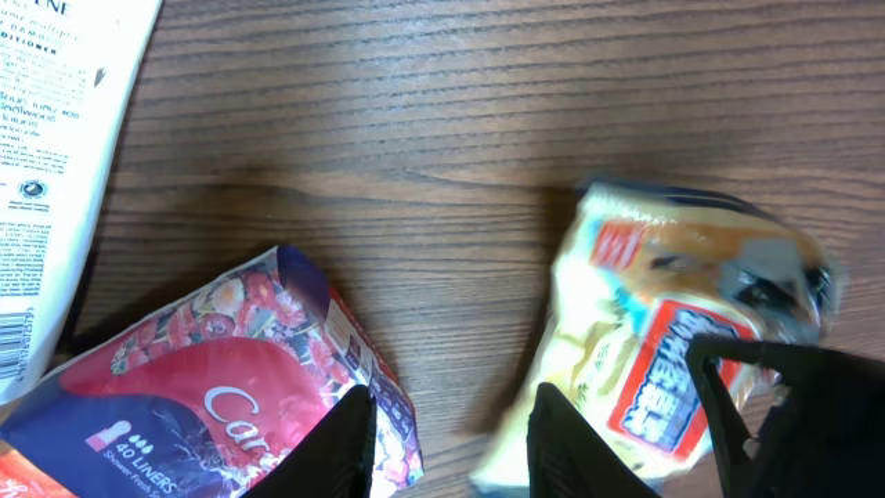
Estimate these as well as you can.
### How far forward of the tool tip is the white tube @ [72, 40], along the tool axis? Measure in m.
about 0.092 metres

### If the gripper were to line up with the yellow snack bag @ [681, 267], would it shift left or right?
right

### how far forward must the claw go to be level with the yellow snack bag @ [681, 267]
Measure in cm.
about 10.4 centimetres

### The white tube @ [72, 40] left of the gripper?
yes

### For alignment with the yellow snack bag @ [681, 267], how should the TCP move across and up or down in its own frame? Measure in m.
0.105 metres to the right; 0.022 metres down

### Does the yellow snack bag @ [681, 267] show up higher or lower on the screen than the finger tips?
higher

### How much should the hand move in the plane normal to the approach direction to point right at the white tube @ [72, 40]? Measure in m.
0.123 metres to the left; 0.070 metres up

